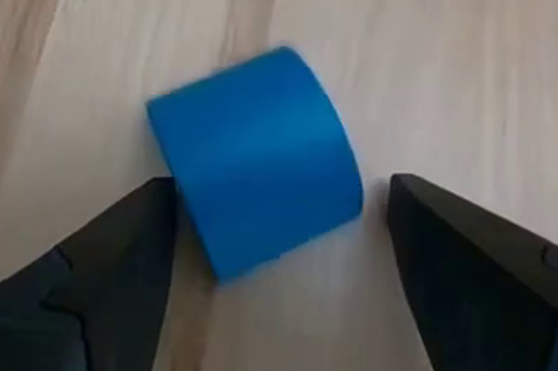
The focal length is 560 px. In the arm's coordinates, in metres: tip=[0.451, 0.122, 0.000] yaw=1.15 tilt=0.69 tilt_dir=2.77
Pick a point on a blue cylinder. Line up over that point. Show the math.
Blue cylinder: at (256, 160)
Spot straight below the gripper: (283, 198)
Gap right in the picture ≈ -0.005 m
Gap up in the picture ≈ 0.004 m
Picture right, in the arm's axes = (cos(yaw), sin(yaw)) = (cos(1.15), sin(1.15)) = (0.408, 0.913)
Picture up, in the arm's axes = (-sin(yaw), cos(yaw)) = (-0.913, 0.408)
Move = gap right × picture right + gap up × picture up = -0.005 × (0.408, 0.913) + 0.004 × (-0.913, 0.408) = (-0.006, -0.003) m
Target = tip + move = (0.451, 0.122) + (-0.006, -0.003) = (0.445, 0.119) m
Length of the move = √((-0.006)² + (-0.003)²) = 0.007 m
Lined up to begin with (within 0.02 m)? 0.007 < 0.02, so yes
